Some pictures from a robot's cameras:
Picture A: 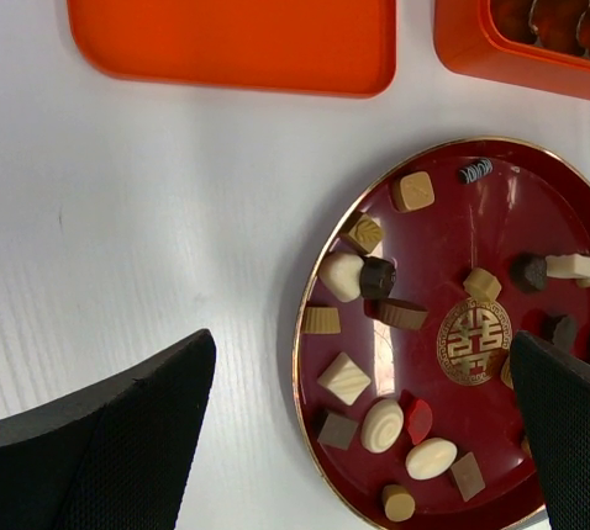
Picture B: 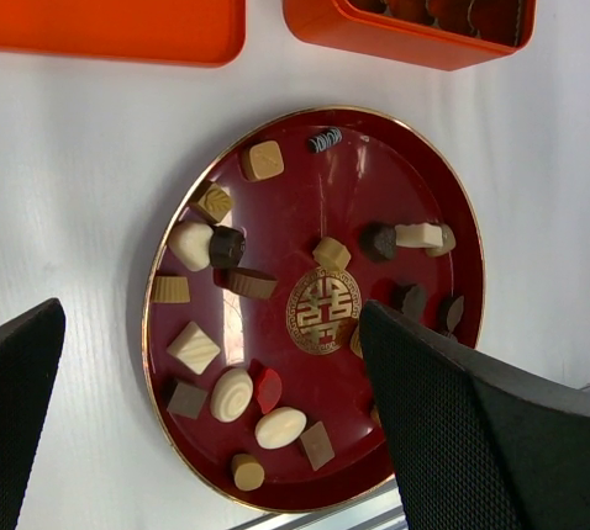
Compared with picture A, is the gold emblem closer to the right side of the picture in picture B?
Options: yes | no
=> no
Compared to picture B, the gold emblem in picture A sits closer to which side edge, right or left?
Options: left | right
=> right
